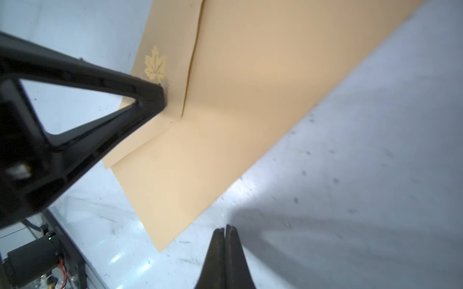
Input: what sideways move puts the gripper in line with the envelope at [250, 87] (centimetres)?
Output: 1.1 cm right
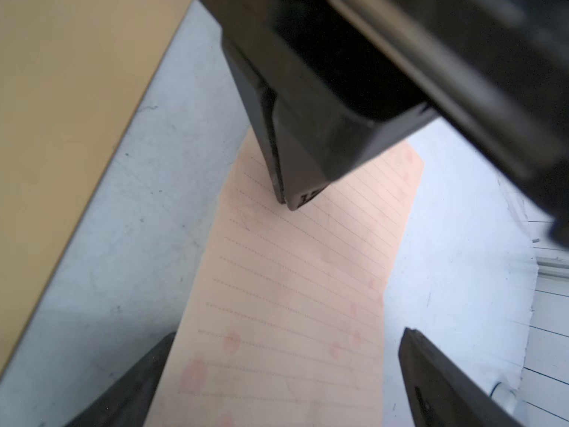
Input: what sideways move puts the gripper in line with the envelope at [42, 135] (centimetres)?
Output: 7.5 cm left
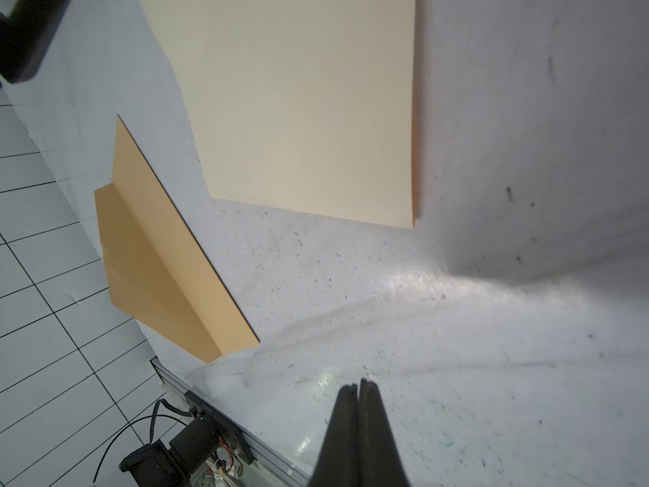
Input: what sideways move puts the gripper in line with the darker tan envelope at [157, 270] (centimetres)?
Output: 23.6 cm left
